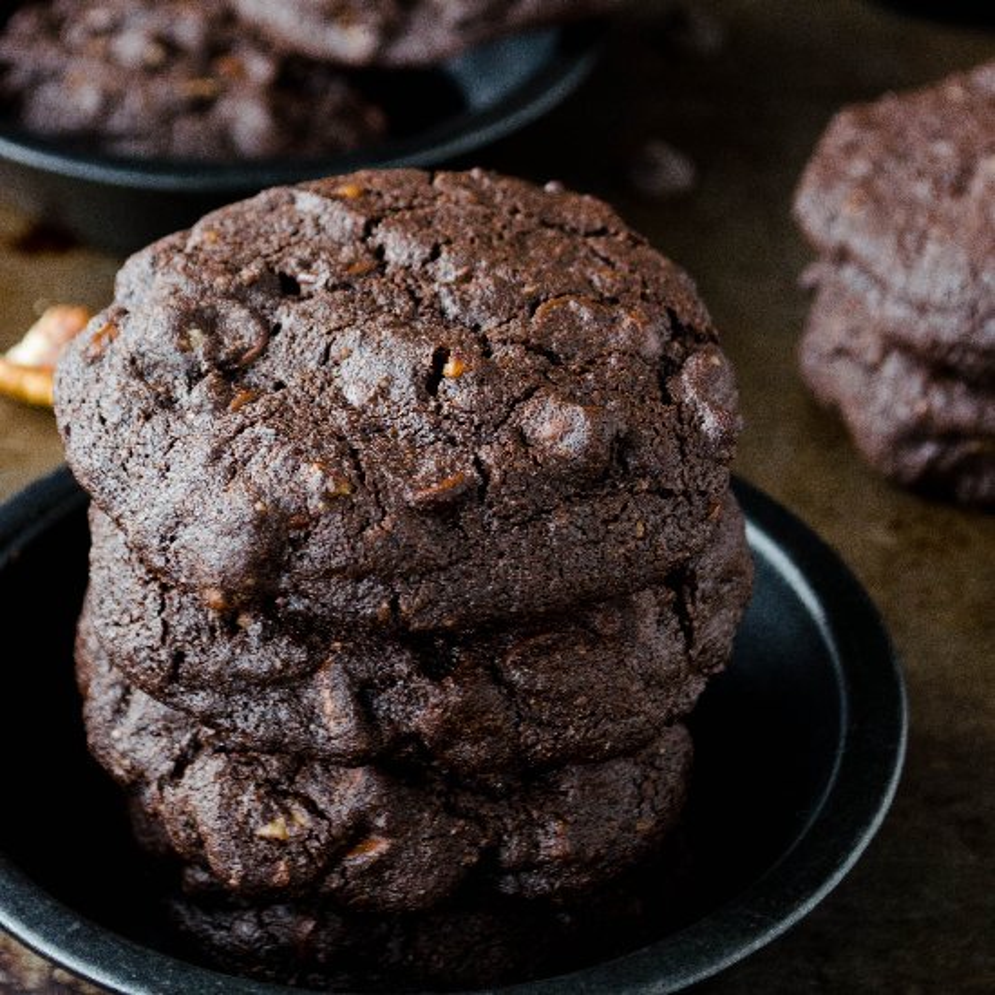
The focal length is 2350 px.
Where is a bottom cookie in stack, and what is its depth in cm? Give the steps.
Position in the image: (407, 809)
Edges: (125, 787), (690, 766)
Apparent span = sqrt((690 - 125)^2 + (787 - 766)^2) = 565 px
Physical span ≈ 7.6 cm
Distance = focal length * physical span / apparent span = 2350 * 7.6 / 565 = 31.6 cm
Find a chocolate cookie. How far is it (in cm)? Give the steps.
Position in the image: (404, 404)
Edges: (56, 398), (735, 409)
Apparent span = sqrt((735 - 56)^2 + (409 - 398)^2) = 679 px
Physical span ≈ 8.6 cm
Distance = focal length * physical span / apparent span = 2350 * 8.6 / 679 = 29.8 cm
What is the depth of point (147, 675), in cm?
30.5
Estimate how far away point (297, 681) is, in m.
0.301
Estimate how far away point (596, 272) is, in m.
0.318
